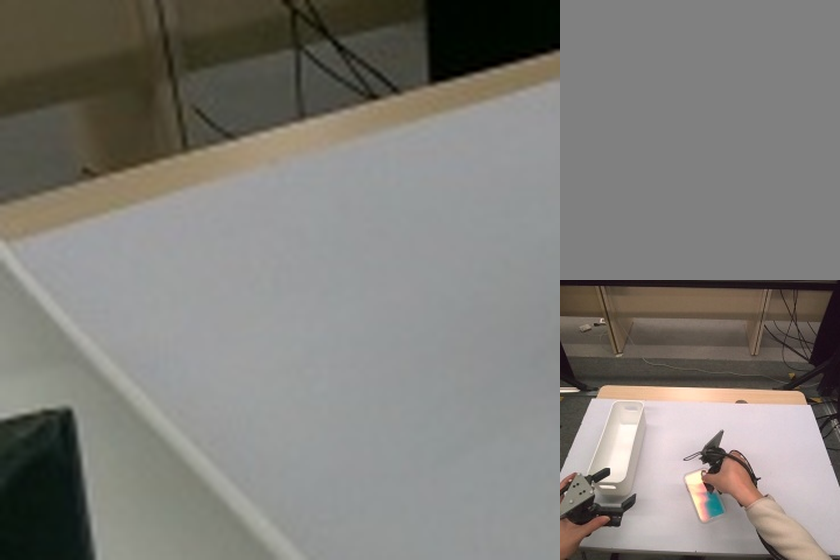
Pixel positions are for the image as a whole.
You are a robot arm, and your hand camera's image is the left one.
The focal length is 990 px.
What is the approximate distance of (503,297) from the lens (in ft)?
1.229

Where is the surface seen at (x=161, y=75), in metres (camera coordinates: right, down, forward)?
(-0.187, -0.345, 1.793)

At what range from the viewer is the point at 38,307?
0.679ft

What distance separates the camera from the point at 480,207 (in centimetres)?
45.1

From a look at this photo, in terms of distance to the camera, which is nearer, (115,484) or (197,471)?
(197,471)

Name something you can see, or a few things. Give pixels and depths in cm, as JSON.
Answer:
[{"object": "long white bin", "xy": [215, 507], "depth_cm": 14.8}]

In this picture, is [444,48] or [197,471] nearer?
[197,471]

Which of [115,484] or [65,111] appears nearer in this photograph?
[115,484]

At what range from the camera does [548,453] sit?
287 mm

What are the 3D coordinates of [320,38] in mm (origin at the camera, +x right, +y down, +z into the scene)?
(86, -440, 1876)

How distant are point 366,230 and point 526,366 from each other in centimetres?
12.9

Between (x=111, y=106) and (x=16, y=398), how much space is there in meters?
1.691

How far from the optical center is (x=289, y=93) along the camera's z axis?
190.7 cm

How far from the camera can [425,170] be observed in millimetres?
493

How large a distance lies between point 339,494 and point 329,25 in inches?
66.40

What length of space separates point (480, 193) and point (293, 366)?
0.538 ft

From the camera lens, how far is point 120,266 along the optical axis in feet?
1.416

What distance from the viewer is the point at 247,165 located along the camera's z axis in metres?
0.556
